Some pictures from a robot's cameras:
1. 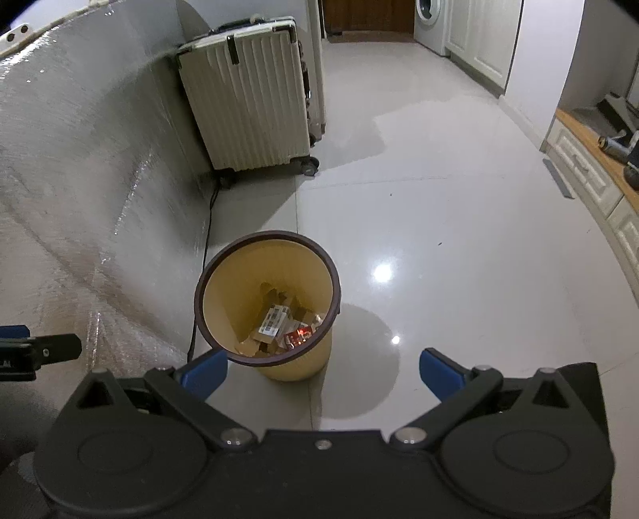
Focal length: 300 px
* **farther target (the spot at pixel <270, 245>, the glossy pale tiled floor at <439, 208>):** the glossy pale tiled floor at <439, 208>
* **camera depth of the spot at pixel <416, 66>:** 159 centimeters
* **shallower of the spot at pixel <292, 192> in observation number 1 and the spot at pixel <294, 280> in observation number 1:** the spot at pixel <294, 280> in observation number 1
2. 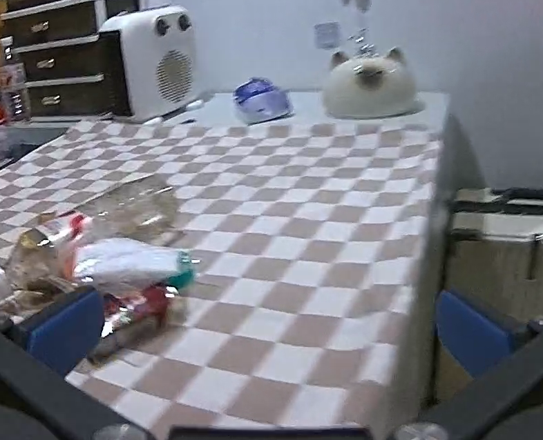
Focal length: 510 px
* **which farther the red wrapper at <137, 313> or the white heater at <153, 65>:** the white heater
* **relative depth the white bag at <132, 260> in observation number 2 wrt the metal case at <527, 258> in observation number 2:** -45 centimeters
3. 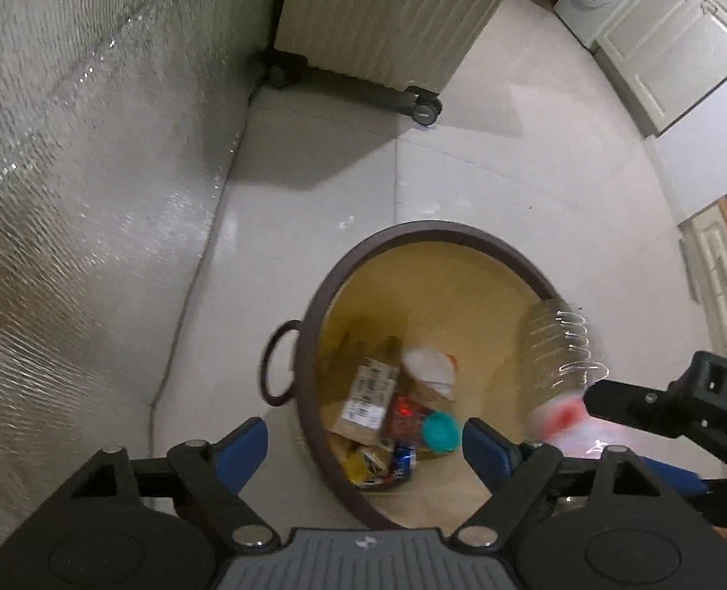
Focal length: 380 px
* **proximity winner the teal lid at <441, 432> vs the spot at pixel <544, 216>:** the teal lid at <441, 432>
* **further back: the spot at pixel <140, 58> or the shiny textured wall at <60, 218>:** the spot at pixel <140, 58>
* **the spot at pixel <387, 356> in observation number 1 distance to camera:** 67 centimeters
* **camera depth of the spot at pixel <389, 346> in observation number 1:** 68 centimeters
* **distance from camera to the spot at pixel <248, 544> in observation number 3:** 5 centimeters
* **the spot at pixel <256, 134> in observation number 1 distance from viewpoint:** 84 centimeters
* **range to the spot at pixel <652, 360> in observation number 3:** 72 centimeters
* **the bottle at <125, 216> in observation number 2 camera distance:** 52 centimeters
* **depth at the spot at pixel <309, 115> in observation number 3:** 65 centimeters
